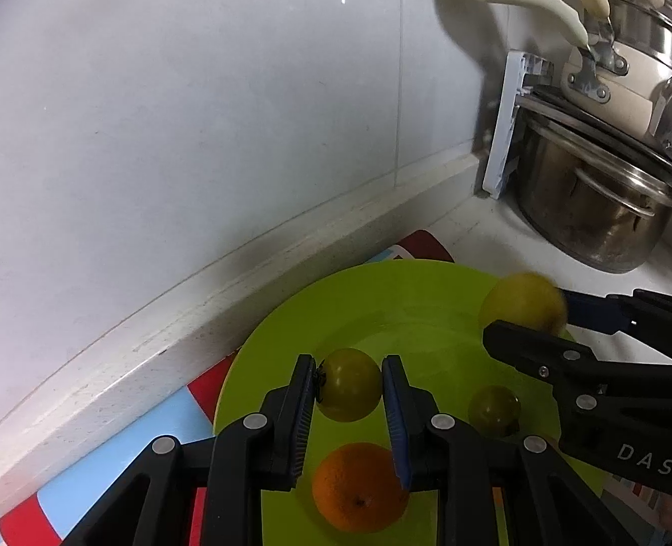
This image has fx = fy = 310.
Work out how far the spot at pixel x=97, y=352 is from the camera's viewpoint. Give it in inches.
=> The spot at pixel x=97, y=352 sits about 5.0 inches away.
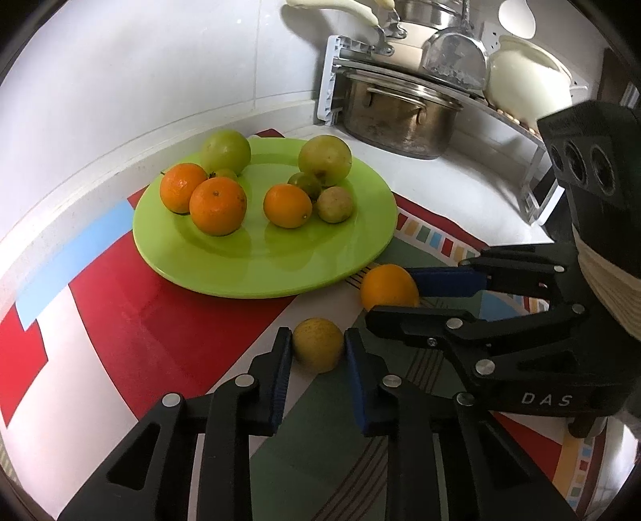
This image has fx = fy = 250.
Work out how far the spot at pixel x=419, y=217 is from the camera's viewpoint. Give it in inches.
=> The spot at pixel x=419, y=217 sits about 8.7 inches away.
